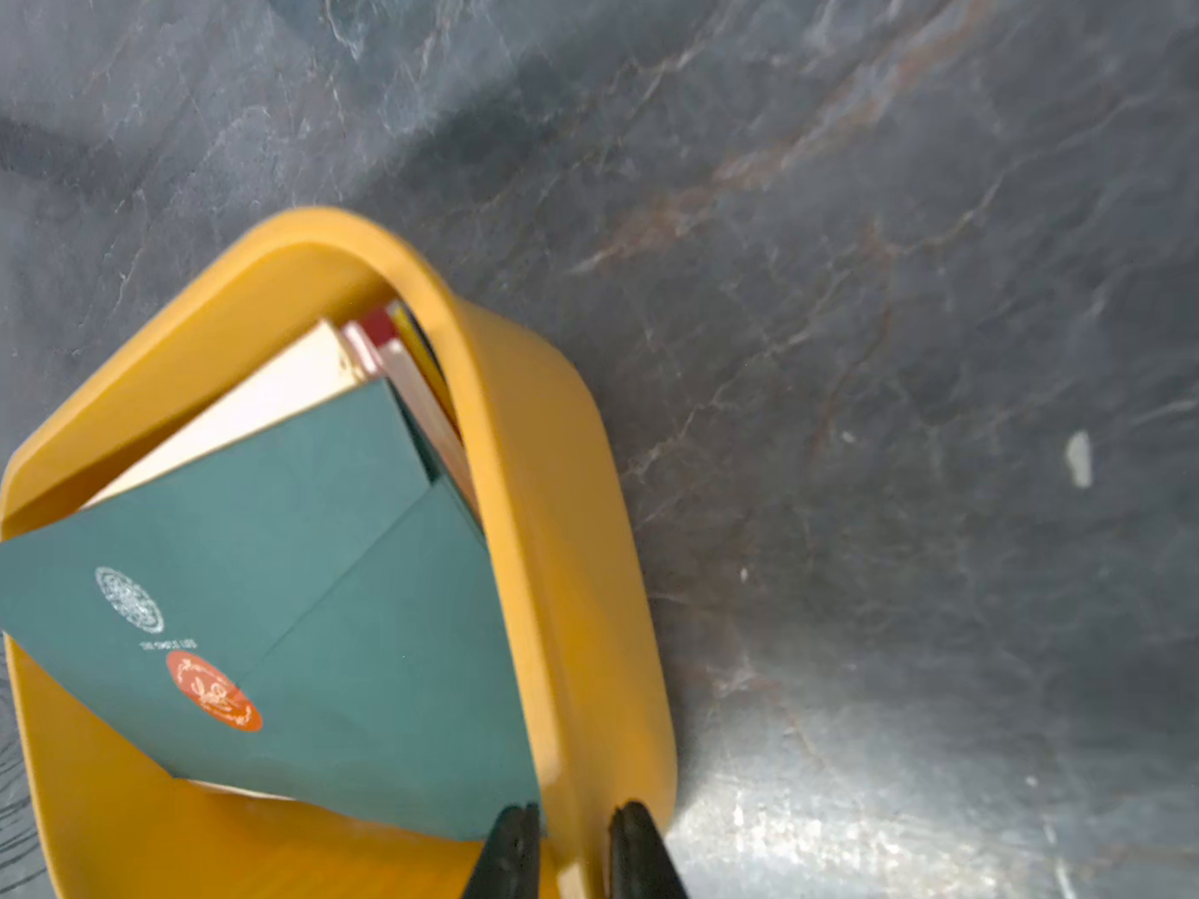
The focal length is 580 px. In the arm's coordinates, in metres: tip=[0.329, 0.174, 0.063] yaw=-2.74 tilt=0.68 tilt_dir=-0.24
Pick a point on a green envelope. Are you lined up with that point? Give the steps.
Green envelope: pixel (264, 607)
Spot straight below the gripper: (651, 759)
Gap right in the picture: about -0.095 m
Gap up in the picture: about 0.023 m
Picture right, in the arm's axes = (cos(yaw), sin(yaw)) = (cos(-2.74), sin(-2.74)) = (-0.920, -0.391)
Picture up, in the arm's axes = (-sin(yaw), cos(yaw)) = (0.391, -0.920)
Move = gap right * picture right + gap up * picture up = -0.095 * (-0.920, -0.391) + 0.023 * (0.391, -0.920) = (0.096, 0.016) m
New position = tip + move = (0.329, 0.174) + (0.096, 0.016) = (0.425, 0.190) m
Distance to move = sqrt(0.096^2 + 0.016^2) = 0.097 m
Lined up (within 0.02 m)? 0.097 >= 0.02, so no
